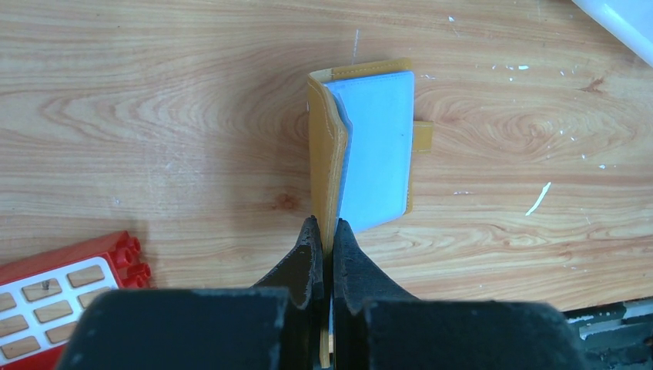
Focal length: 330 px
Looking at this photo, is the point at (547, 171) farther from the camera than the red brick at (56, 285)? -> Yep
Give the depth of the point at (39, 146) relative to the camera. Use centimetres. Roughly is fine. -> 17 centimeters
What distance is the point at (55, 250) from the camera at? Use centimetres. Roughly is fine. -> 18 centimeters
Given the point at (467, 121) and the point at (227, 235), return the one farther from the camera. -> The point at (467, 121)
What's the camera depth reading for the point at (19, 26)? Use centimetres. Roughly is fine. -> 16 centimeters
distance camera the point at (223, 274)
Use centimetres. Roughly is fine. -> 21 centimeters
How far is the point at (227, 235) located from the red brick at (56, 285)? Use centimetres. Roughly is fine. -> 9 centimeters
